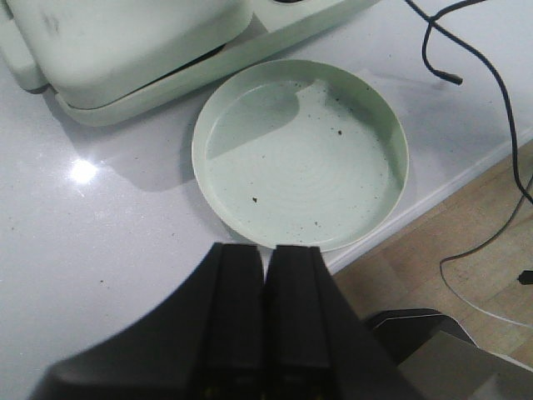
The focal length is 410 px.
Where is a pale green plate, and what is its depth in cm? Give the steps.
Location: (300, 153)
Edges: (191, 147), (408, 161)
Apparent span = √((408 - 191)² + (161 - 147)²) = 217 px
True span ≈ 18.8 cm
Depth = focal length × true span / apparent span = 410 × 18.8 / 217 = 35.5 cm
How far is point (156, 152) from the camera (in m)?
0.367
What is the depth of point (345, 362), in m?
0.072
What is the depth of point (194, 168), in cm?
33.6
